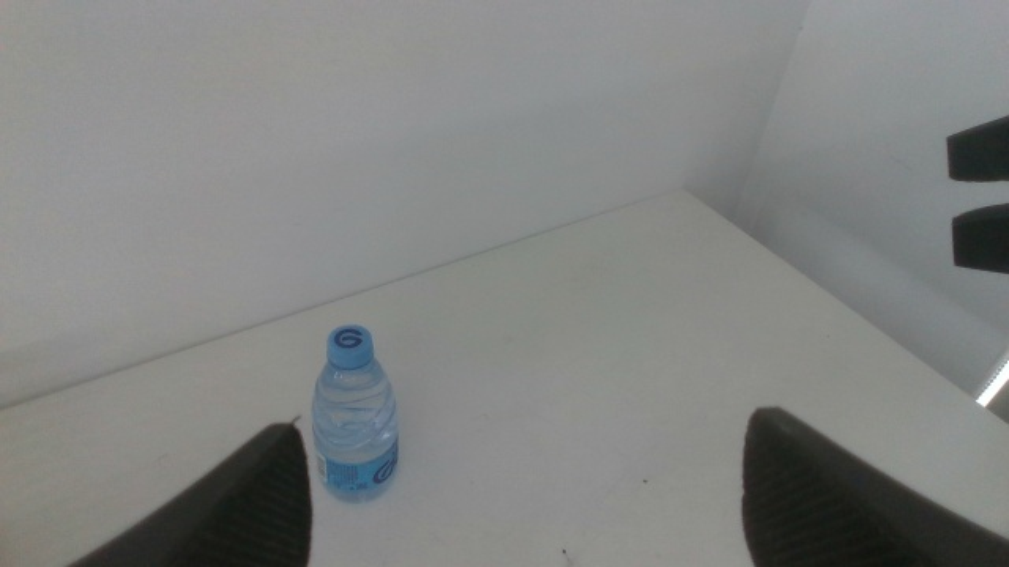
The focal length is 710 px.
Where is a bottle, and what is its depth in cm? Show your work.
Position in the image: (355, 426)
Edge pixels: (313, 416), (395, 410)
Size in pixels = √((395 − 313)² + (416 − 410)²) = 82 px
Actual size ≈ 6.4 cm
Depth = focal length × actual size ÷ size in pixels = 710 × 6.4 ÷ 82 = 55.4 cm
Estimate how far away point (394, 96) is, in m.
0.662
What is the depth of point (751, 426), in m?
0.115
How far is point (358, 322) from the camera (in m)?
0.751
